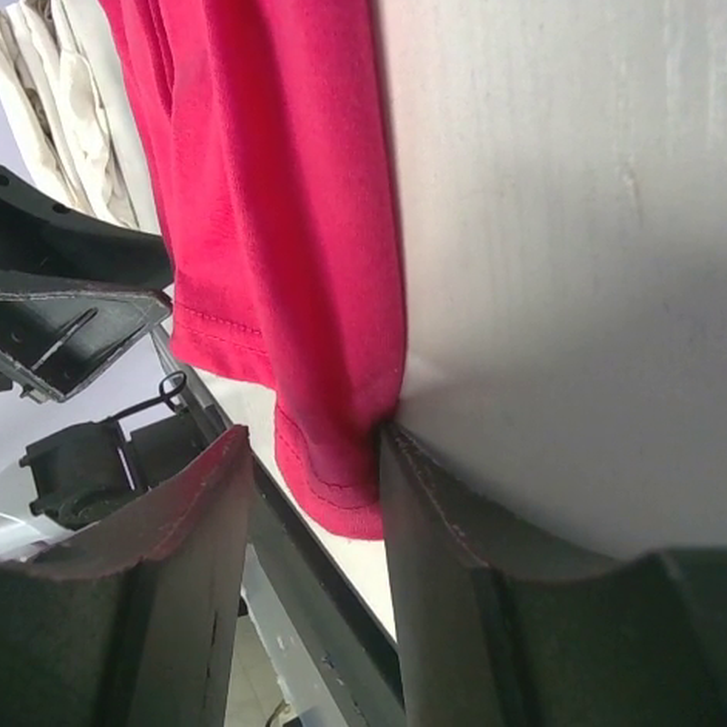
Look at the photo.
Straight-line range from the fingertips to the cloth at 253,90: 7.9 centimeters.
